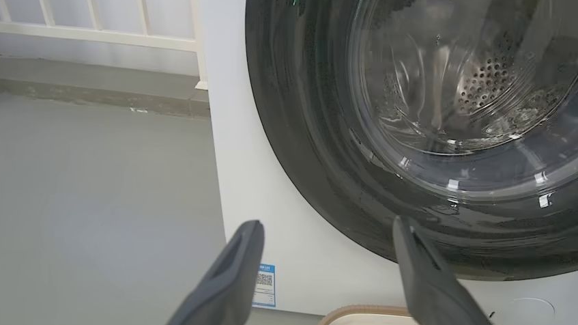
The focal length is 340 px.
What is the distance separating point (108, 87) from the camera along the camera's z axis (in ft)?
4.165

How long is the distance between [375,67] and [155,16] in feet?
3.431

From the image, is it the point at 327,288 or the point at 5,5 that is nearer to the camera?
the point at 327,288

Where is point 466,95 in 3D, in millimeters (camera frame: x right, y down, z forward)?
(200, -77, 367)

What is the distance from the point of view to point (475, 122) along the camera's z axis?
1.245ft

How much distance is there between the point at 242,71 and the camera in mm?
364

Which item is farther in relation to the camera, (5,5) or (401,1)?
(5,5)

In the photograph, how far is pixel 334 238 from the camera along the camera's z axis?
467 mm

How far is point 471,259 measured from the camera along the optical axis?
15.32 inches

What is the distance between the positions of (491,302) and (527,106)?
1.017 feet

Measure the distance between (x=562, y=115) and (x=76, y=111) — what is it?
1.393 meters

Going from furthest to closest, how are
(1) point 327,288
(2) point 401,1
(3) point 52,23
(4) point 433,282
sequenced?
(3) point 52,23
(1) point 327,288
(2) point 401,1
(4) point 433,282

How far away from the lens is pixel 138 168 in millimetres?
976

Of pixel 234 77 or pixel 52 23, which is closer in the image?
pixel 234 77

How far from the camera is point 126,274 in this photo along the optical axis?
0.674m

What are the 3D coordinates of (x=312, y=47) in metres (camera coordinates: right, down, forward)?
(0.022, -0.108, 0.324)

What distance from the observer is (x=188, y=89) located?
1265 millimetres

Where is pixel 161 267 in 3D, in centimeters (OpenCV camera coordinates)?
(-24.3, 20.1, 68.6)

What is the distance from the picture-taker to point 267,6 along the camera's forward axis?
0.988 feet

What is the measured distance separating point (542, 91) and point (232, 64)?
1.107ft

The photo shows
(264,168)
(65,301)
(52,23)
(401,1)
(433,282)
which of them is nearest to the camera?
(433,282)

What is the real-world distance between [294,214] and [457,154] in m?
0.222
